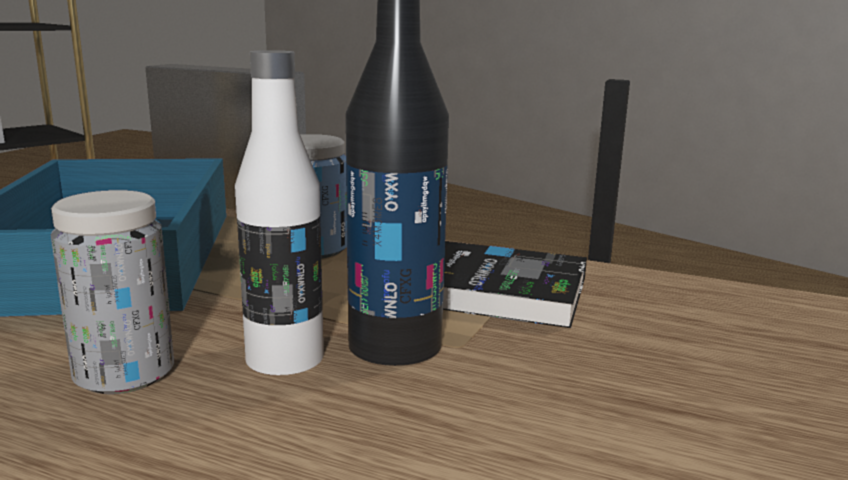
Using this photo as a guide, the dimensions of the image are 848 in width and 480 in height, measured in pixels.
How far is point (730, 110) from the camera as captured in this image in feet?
11.31

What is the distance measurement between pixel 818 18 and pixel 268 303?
3319mm

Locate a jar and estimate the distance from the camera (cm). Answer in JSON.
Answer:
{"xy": [112, 290], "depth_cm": 47.7}

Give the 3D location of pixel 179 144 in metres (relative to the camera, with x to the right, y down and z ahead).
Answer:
(-0.773, -0.302, 2.282)

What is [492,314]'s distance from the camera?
0.64 meters

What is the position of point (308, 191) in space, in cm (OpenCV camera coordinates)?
(-8.1, -3.4, 50.7)

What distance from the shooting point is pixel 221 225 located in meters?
0.88

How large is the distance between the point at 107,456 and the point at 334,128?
5.18 m

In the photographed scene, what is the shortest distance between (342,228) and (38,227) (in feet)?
1.12

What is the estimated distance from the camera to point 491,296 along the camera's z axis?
63.8 centimetres

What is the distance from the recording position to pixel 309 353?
542 millimetres

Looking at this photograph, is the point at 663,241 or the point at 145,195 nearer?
the point at 145,195

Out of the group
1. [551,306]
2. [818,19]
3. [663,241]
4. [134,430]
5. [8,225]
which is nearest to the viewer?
[134,430]

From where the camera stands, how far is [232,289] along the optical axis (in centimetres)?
69.0

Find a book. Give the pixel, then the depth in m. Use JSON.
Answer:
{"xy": [512, 283], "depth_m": 0.657}

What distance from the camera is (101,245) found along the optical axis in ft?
1.53

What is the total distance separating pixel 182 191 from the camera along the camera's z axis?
89.7cm

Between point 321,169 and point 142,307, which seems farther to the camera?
point 321,169

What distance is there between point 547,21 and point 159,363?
12.643 feet
